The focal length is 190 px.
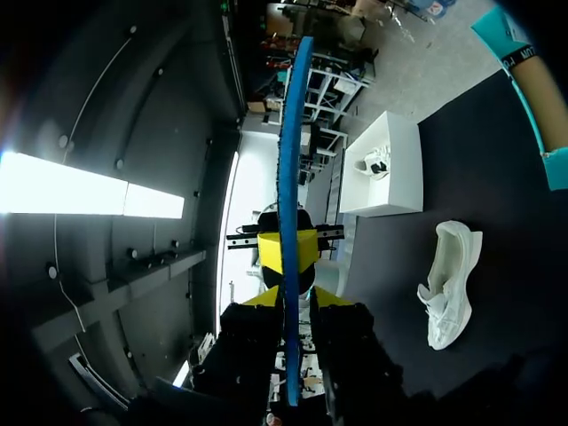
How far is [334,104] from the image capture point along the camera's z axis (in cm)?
377.1

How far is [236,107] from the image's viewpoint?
4.013m

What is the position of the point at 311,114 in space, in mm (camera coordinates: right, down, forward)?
(383, -2710, 4349)

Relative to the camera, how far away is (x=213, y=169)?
462.0 cm

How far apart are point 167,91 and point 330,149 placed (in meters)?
3.826

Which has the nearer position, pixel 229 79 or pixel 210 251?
pixel 229 79

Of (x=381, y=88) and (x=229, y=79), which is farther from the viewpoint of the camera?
(x=229, y=79)

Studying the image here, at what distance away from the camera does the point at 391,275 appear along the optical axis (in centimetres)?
57.4

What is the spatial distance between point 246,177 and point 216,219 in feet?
4.615

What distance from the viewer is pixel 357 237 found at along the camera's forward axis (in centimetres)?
90.9

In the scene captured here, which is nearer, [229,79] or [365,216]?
[365,216]

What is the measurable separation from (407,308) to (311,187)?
2.036 meters

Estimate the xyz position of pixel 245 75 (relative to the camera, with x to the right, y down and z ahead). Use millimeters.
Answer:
(-1264, -3473, 3441)

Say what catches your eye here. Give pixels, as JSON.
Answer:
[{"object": "insole", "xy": [291, 132]}]

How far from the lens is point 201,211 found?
460.8 cm

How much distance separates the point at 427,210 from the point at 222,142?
5304 millimetres

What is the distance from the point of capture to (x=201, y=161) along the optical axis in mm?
4244

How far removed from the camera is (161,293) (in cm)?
292.2
